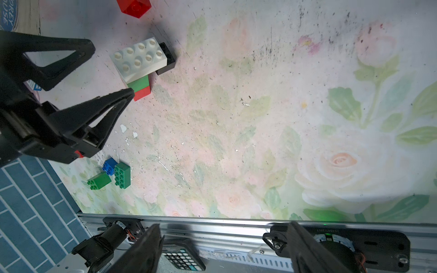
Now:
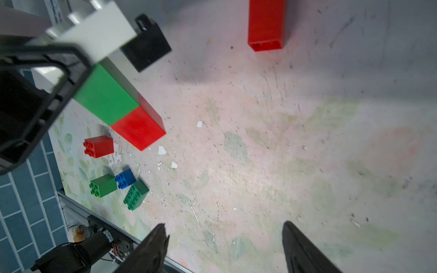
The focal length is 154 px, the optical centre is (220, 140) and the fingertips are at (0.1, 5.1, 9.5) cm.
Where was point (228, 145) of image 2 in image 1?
[157, 96]
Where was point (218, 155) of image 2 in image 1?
[155, 107]
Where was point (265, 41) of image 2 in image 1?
[129, 3]
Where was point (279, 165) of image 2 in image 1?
[189, 91]
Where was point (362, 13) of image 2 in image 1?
out of view
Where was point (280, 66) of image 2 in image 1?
[156, 20]
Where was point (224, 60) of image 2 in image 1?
[126, 35]
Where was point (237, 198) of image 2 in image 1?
[180, 133]
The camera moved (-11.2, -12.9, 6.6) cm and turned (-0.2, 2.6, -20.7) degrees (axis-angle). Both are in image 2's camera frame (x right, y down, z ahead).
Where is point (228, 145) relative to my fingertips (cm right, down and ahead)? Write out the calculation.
Match in image 1: (157, 96)
Lens distortion: small
Corrected for the turn = (157, 96) rotated by (0.2, -2.6, 20.7) degrees = (169, 74)
Shift in y = 74 - 145 = -71 px
Pixels from centre = 74 - 140 = -66 px
Depth = (focal length * move down - pixels from centre * move ahead) / shift = (154 * (-12.9) - (-66) * 6.6) / (-71) = (-1986.6 - (-435.6)) / (-71) = -1551 / (-71) = 21.8 cm
Right of the camera = (x - centre x) * depth / focal length = (228 - 220) * 21.8 / 154 = 1.1 cm
Down from the camera = (y - centre y) * depth / focal length = (145 - 140) * 21.8 / 154 = 0.7 cm
From the fingertips = (right, down, depth) - fingertips = (1.1, 0.7, 21.8) - (0.1, 5.1, 9.5) = (1.0, -4.4, 12.3) cm
Would the fingertips close on that exact spot? no
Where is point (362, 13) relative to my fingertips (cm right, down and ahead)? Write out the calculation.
Match in image 1: out of view, so can't triangulate
Depth by eye: about 13.9 cm
Right of the camera: about 12.9 cm
Down from the camera: about -10.8 cm
From the fingertips = (right, down, depth) - fingertips = (12.9, -10.8, 13.9) - (0.1, 5.1, 9.5) = (12.8, -15.9, 4.4) cm
Would the fingertips close on that exact spot? no
